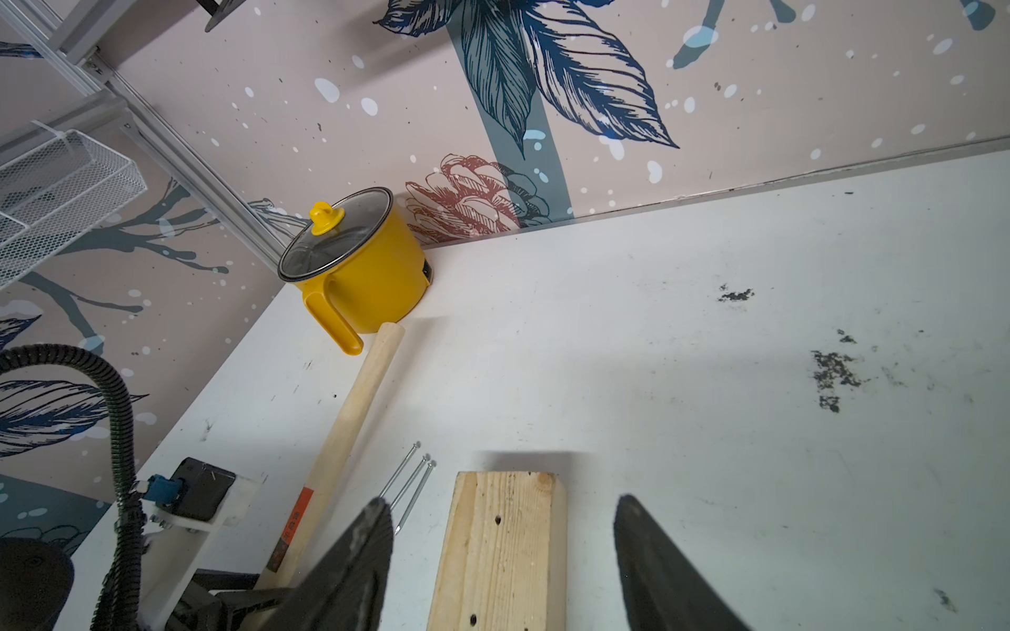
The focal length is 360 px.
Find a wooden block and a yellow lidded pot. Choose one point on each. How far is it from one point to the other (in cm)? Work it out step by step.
Wooden block: at (503, 552), depth ≈ 23.2 cm
Yellow lidded pot: at (360, 268), depth ≈ 42.5 cm
Difference across the image ≈ 26.0 cm
Depth difference = 42.5 − 23.2 = 19.3 cm
Total distance = √(difference across the image² + depth difference²) = √(26.0² + 19.3²) = 32.4 cm
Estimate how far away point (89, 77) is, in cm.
52.3
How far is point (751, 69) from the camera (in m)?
0.357
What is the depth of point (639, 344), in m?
0.335
